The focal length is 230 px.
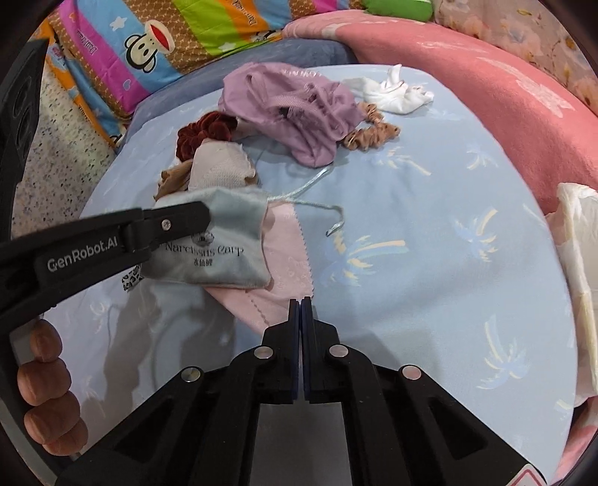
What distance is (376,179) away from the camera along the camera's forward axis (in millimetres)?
167

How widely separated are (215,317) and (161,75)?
3.136 ft

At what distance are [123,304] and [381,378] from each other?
0.681ft

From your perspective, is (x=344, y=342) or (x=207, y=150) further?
(x=207, y=150)

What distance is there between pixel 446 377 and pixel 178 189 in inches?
10.17

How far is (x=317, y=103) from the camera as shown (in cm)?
14.5

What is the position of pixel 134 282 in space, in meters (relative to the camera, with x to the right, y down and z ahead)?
(-0.146, 0.027, 0.165)

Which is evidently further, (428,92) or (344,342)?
(428,92)

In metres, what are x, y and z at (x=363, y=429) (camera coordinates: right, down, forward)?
(0.016, 0.045, 0.044)

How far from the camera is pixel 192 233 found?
0.384 feet

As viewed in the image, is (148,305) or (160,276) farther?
(148,305)

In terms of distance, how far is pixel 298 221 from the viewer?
0.162 m

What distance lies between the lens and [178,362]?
0.414 ft

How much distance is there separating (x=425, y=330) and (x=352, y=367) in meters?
0.066

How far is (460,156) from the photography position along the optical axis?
0.165 m

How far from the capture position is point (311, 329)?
3.69 inches

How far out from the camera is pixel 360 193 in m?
0.163
